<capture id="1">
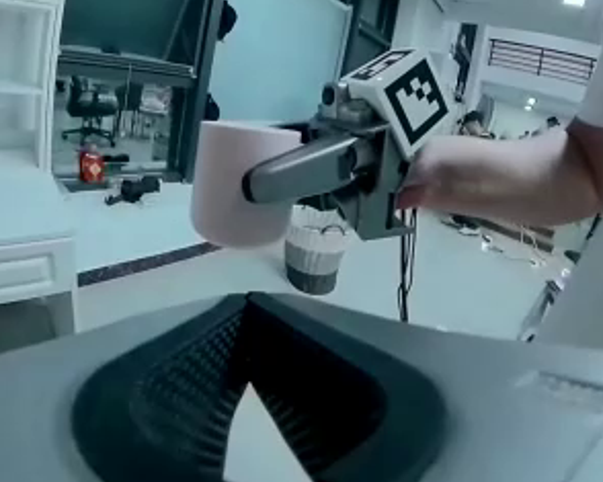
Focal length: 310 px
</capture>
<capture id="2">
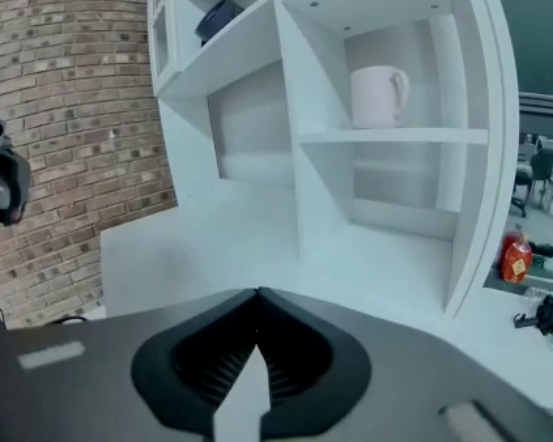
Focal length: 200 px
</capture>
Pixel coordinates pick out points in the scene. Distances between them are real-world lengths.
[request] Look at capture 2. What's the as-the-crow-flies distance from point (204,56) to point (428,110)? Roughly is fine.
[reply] about 60 cm
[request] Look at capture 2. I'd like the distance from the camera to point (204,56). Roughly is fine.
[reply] about 41 cm
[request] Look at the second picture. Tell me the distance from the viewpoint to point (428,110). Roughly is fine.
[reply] about 38 cm
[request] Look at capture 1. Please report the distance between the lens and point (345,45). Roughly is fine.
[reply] about 262 cm
